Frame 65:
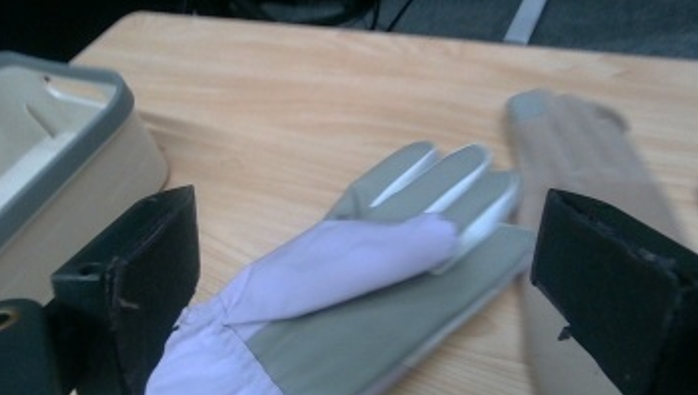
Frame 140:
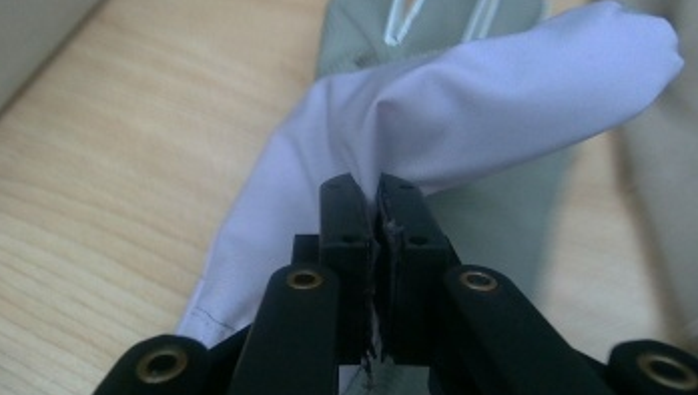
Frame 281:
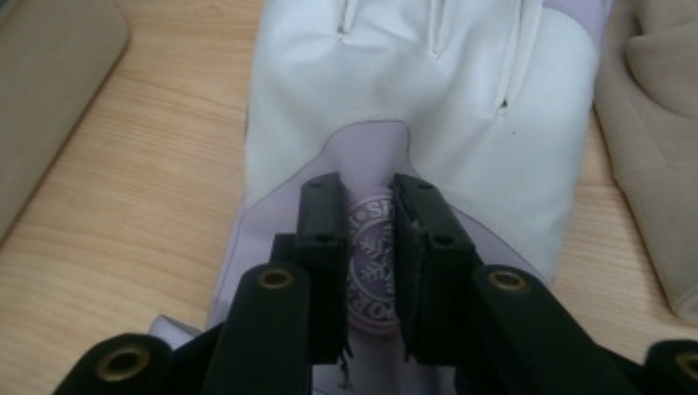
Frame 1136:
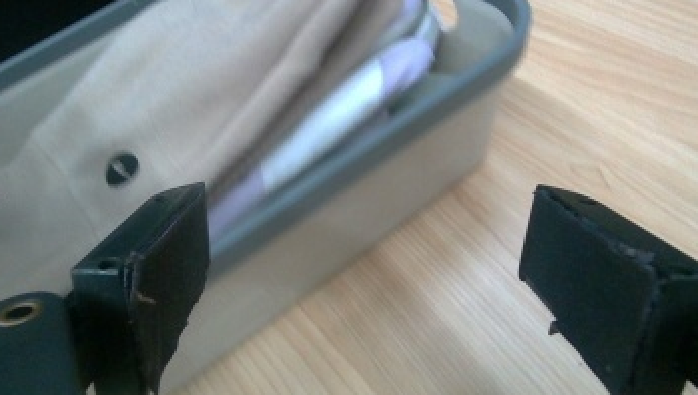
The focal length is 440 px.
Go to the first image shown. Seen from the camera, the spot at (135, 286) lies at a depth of 6.7 cm.
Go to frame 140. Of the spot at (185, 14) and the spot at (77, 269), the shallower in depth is the spot at (77, 269).
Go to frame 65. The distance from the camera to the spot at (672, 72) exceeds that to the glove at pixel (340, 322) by 10.4 cm.
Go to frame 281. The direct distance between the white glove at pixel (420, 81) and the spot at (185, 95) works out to 17.2 cm.
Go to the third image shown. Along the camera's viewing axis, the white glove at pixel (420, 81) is 12.2 cm out.
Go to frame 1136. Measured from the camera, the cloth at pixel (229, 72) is 16.4 cm away.
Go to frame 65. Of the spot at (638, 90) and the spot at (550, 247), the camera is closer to the spot at (550, 247).
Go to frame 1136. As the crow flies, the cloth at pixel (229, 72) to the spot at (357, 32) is 5.8 cm.
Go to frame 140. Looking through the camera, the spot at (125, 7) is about 23.8 cm away.
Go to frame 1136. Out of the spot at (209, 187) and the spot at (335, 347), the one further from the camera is the spot at (335, 347).
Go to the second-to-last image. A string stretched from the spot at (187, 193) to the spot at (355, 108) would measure 13.7 cm.
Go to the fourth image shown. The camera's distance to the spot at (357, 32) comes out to 18.5 cm.
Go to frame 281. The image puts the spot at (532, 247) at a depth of 13.5 cm.
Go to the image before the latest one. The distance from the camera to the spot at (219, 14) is 27.3 cm.
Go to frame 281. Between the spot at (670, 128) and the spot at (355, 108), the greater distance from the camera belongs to the spot at (670, 128).
